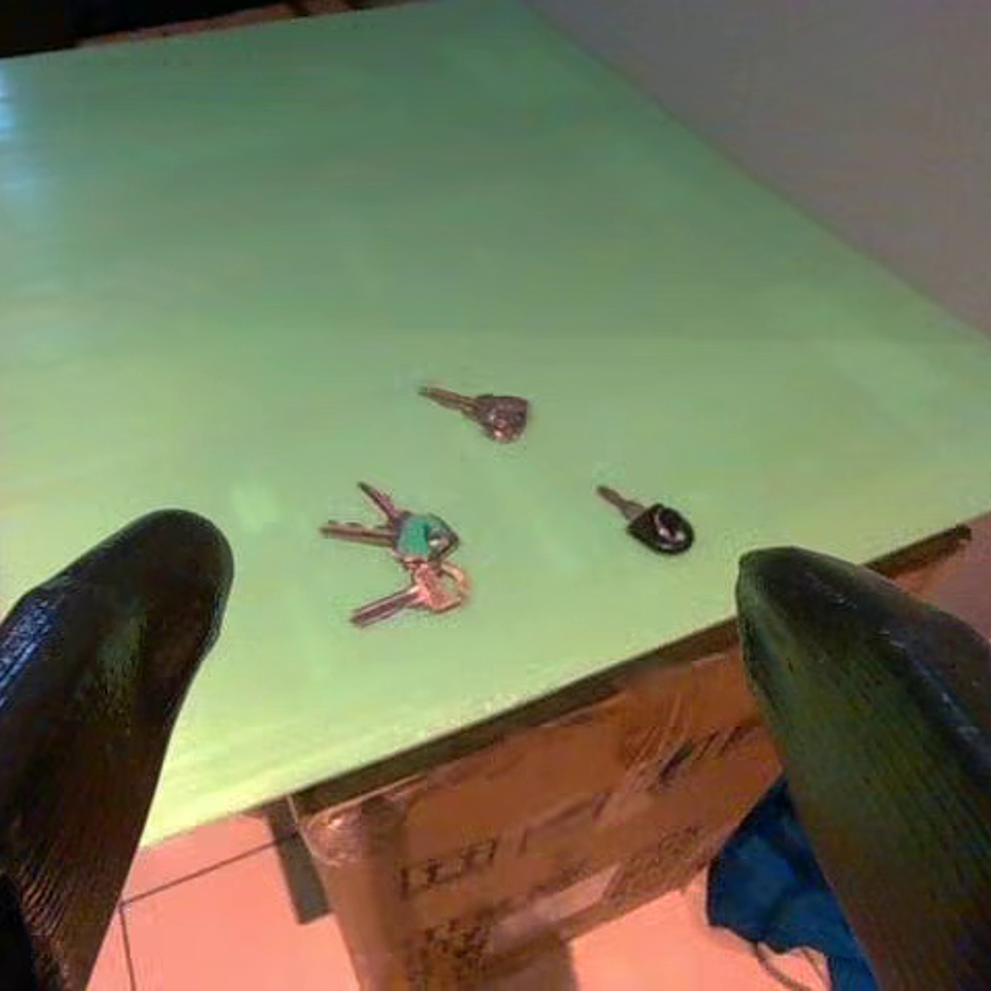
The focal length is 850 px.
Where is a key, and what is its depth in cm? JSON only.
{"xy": [663, 527], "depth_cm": 33.3}
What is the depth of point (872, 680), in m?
0.074
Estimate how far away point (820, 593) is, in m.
0.086
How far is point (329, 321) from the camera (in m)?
0.426
